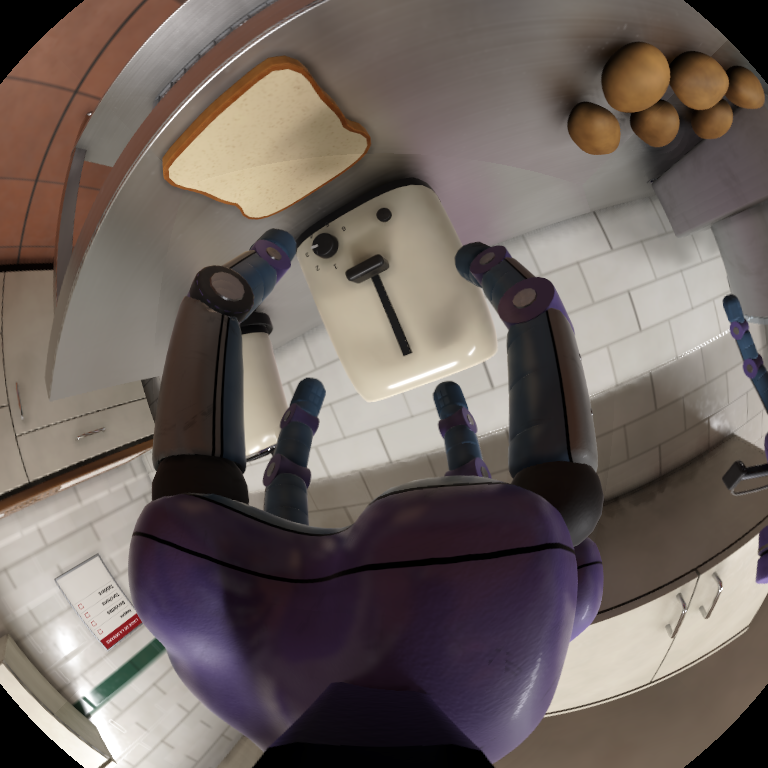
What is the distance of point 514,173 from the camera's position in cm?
26.6

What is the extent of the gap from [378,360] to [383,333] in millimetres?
24

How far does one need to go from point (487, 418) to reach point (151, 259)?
66.5 cm

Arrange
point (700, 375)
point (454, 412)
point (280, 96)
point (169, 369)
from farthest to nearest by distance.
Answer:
1. point (700, 375)
2. point (454, 412)
3. point (280, 96)
4. point (169, 369)

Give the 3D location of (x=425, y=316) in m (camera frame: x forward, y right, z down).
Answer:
(0.237, 0.034, -0.056)

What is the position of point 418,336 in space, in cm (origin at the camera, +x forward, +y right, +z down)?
(24.3, 2.9, -4.0)

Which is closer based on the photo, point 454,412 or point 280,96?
point 280,96

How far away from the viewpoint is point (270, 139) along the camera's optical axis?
4.66 inches

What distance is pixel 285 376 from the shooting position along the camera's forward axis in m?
0.793

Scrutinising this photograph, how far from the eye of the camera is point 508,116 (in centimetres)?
15.8

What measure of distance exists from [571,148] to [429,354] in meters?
0.311

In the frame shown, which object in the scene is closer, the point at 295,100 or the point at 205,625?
the point at 205,625

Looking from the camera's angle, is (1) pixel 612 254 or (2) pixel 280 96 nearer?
(2) pixel 280 96

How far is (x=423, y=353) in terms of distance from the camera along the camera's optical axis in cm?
24.6

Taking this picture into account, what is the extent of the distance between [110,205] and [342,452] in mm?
745

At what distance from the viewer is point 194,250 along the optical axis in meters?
0.204

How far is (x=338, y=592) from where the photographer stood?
29mm

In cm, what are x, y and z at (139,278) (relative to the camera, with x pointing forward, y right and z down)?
(18.9, -22.2, -9.6)

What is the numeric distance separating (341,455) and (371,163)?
0.708 meters

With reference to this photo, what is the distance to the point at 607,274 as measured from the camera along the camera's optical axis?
19.52 inches

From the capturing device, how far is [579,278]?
52.1 cm

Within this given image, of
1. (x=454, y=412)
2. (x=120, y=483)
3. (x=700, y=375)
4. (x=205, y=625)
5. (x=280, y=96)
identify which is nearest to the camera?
(x=205, y=625)

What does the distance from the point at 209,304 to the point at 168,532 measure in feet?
0.205
